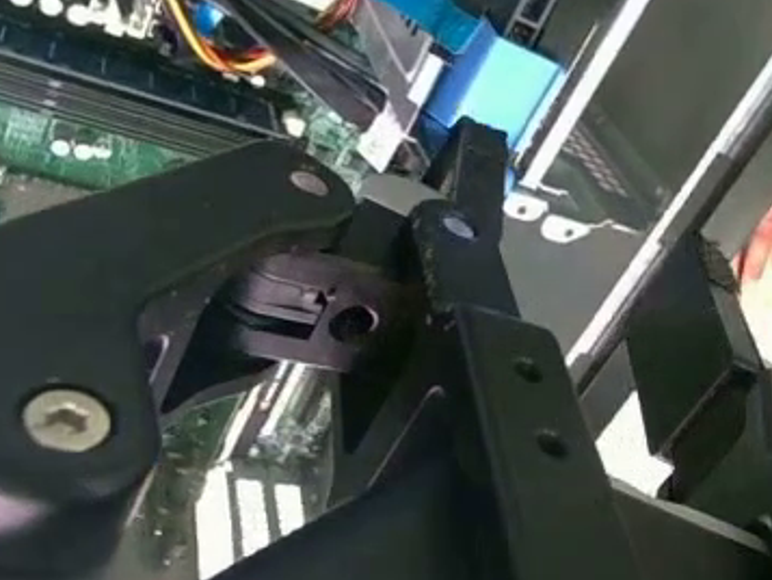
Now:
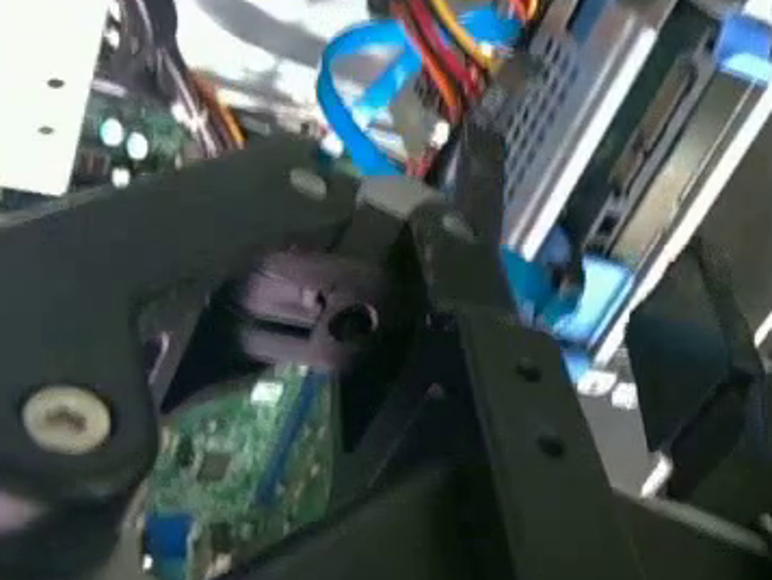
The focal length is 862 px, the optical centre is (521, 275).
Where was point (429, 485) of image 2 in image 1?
on the gripper
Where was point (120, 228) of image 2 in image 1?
on the gripper
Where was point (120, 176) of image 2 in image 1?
out of view
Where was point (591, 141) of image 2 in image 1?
out of view
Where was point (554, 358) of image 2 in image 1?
on the gripper
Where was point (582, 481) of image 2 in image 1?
on the gripper
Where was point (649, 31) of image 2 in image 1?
out of view
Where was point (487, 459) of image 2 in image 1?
on the gripper
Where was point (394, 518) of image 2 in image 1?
on the gripper
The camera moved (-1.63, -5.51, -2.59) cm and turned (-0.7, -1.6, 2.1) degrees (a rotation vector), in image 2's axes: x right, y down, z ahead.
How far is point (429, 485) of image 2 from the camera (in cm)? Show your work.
Match in image 1: it moves with the camera, so can't triangulate
Depth by eye ≈ 7.8 cm
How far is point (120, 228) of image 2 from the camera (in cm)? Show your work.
Match in image 1: it moves with the camera, so can't triangulate
Depth by eye ≈ 8.3 cm
